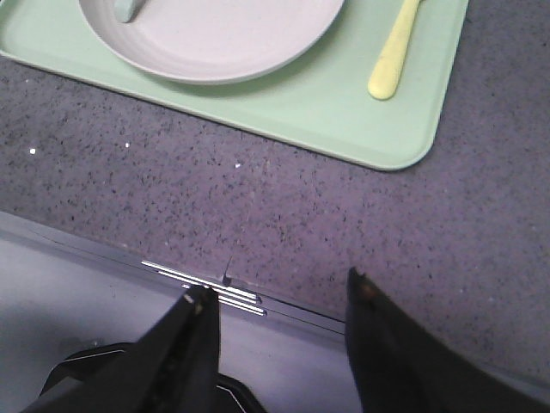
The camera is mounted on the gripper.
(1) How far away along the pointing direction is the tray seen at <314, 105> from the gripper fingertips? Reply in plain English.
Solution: The approach depth from the fingertips to the tray seen at <314, 105> is about 0.241 metres.
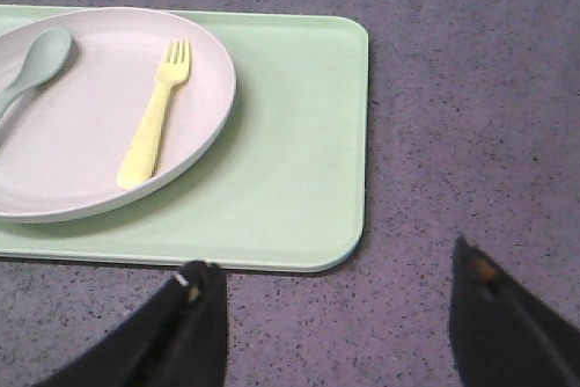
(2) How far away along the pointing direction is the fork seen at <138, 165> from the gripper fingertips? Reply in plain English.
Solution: The approach depth from the fingertips to the fork seen at <138, 165> is about 0.264 metres.
